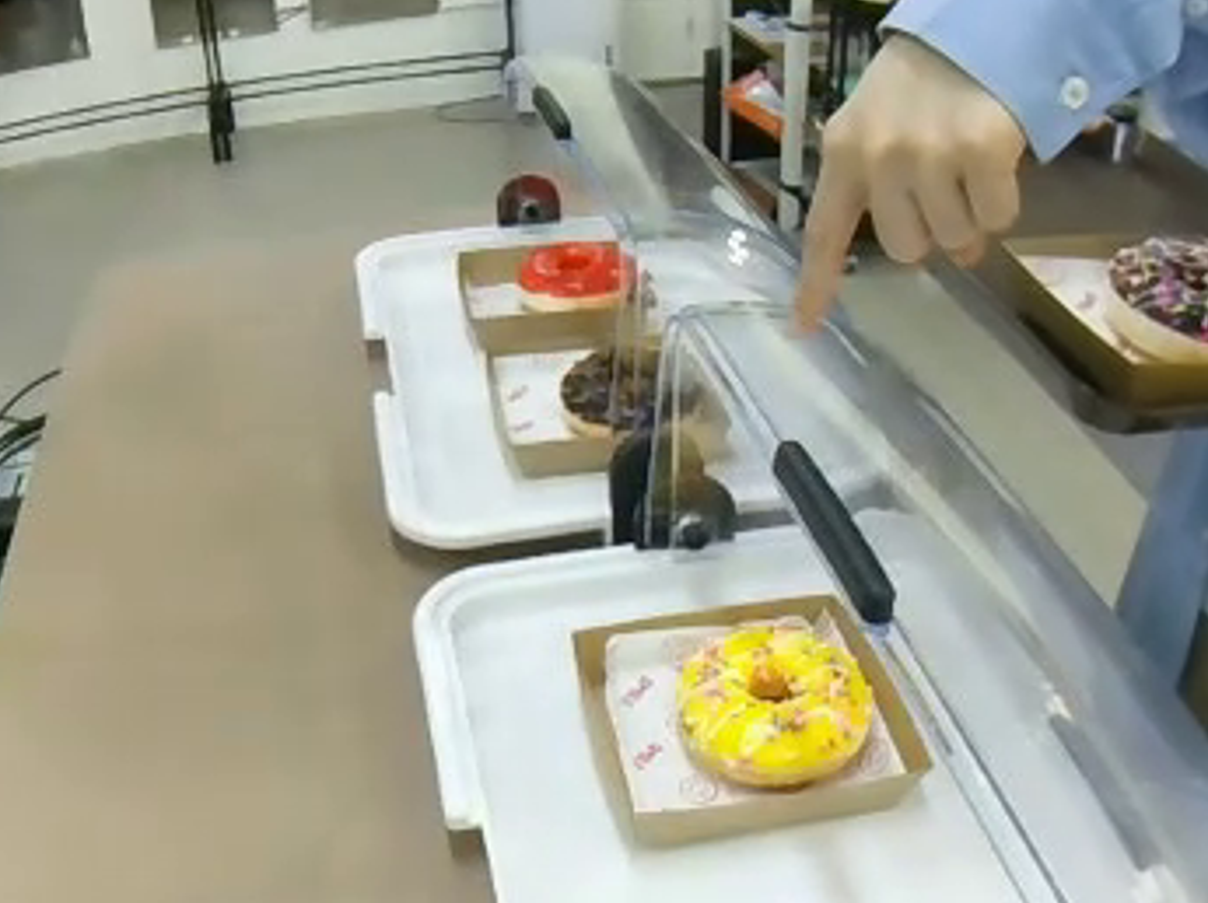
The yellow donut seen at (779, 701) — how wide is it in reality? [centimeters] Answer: 9.0 cm.
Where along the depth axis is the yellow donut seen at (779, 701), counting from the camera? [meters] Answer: 0.601 m.
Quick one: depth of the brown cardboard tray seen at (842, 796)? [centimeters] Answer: 56.6 cm.
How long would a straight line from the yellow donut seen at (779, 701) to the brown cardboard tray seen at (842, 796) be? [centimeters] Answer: 5.9 cm.
